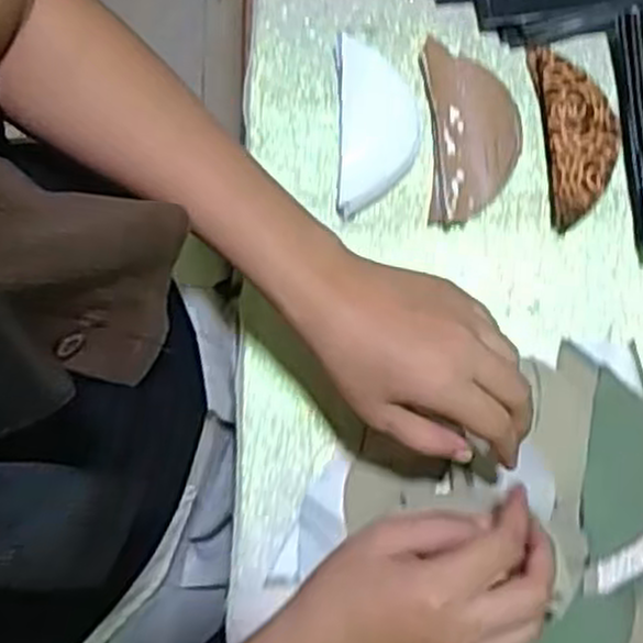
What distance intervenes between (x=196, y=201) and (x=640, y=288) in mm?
286

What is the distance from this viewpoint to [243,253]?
40.7cm

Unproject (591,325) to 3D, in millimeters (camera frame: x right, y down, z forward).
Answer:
(169, 3, 520)

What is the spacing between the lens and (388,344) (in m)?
0.407

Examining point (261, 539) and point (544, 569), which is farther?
point (261, 539)

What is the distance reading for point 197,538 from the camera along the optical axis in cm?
54.4

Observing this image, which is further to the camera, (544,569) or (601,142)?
(601,142)

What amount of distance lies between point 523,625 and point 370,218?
0.257 m

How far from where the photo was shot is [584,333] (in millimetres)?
519

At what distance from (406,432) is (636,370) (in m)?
0.176

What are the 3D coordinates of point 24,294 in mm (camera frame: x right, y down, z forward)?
(-97, -11, 305)

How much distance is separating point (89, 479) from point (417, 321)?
0.165 meters

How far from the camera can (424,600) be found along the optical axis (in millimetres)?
386

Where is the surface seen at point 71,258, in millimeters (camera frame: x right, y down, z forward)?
(-86, -24, 319)

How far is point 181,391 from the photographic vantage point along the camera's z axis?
454 millimetres

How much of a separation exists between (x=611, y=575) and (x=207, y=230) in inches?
12.25

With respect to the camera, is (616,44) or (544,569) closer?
(544,569)

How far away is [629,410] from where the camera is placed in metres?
0.507

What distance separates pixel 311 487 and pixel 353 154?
0.663 feet

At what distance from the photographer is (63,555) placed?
29.7 centimetres

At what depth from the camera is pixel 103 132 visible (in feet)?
1.273
